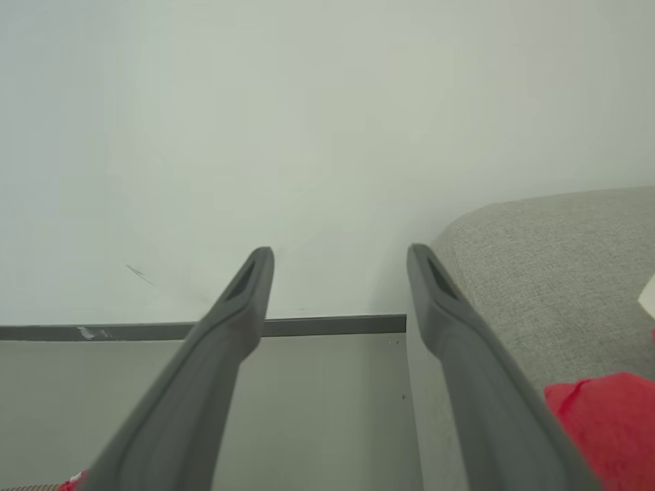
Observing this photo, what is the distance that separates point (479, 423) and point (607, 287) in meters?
0.203

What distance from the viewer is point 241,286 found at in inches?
3.64

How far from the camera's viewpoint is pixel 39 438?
527 millimetres

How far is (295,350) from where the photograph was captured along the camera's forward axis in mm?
615

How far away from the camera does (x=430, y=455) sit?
0.856 ft

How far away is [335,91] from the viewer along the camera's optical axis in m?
0.375

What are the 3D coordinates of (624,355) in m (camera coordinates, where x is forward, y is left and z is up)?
(0.169, -0.152, -0.057)

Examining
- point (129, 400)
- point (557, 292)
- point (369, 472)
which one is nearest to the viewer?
point (557, 292)

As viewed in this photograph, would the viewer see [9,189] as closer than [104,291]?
Yes

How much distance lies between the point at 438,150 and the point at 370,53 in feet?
0.449

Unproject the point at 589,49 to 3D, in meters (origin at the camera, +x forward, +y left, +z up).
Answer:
(0.330, -0.266, 0.199)

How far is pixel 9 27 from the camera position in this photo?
0.353 metres

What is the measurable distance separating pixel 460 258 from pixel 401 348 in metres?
0.350

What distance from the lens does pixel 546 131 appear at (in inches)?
15.09

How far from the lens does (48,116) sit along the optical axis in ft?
1.357

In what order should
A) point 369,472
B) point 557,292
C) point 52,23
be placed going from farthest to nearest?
point 369,472 → point 52,23 → point 557,292

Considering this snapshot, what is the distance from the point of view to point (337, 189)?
17.69 inches

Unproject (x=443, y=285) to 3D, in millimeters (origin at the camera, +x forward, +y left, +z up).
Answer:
(90, -31, -11)

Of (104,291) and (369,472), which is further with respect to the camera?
(104,291)

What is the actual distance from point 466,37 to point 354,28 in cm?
11.3

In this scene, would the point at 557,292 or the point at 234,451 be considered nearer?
the point at 557,292

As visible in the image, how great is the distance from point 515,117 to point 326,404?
18.60 inches

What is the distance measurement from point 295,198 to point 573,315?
34.2cm
